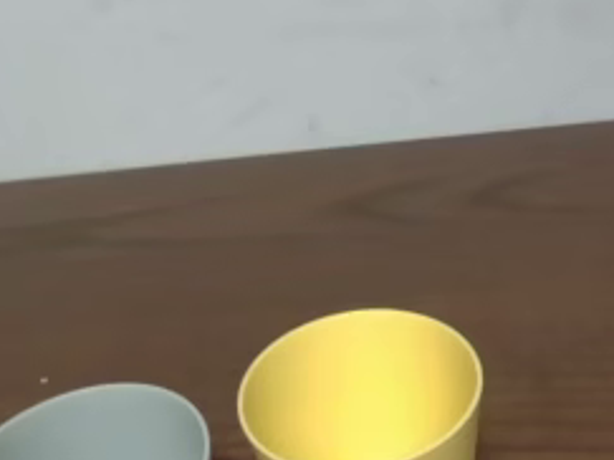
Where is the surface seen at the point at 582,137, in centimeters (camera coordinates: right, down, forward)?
(19.7, -6.5, 57.9)

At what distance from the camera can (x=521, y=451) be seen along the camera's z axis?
0.331 m

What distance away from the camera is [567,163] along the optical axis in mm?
548

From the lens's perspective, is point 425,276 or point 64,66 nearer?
point 425,276

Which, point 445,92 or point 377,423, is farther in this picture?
point 445,92

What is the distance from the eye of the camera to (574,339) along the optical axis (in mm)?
389

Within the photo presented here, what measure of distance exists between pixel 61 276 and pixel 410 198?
0.226 metres

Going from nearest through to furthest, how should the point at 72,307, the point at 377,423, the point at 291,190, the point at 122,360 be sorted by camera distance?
the point at 377,423
the point at 122,360
the point at 72,307
the point at 291,190

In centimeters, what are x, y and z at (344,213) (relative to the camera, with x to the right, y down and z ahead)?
(2.6, -1.0, 53.4)

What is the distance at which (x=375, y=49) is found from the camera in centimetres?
57.5

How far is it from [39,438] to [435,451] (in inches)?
5.10

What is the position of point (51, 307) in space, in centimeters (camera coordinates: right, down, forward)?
(-14.8, 4.6, 48.6)

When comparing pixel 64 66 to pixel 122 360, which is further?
pixel 64 66

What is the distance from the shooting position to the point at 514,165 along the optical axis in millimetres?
555

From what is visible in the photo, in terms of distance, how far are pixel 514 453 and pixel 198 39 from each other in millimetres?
375

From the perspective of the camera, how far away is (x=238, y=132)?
2.019 ft

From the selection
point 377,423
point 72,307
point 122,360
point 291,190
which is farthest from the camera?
point 291,190

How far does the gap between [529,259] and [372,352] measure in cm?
19.5

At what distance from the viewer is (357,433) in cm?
30.4

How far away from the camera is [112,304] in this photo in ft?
1.570

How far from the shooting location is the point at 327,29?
1.875 ft

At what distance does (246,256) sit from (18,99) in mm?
237

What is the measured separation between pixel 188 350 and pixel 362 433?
0.149 meters
